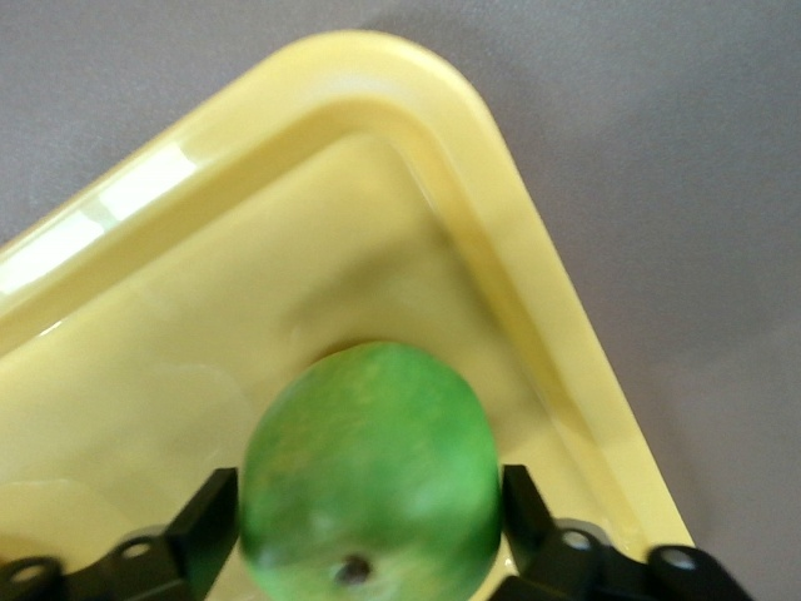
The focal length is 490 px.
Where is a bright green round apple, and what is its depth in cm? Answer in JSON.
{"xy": [369, 470], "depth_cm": 12.0}
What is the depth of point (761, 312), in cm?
16.9
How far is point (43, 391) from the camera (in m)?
0.179
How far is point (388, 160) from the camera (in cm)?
14.2
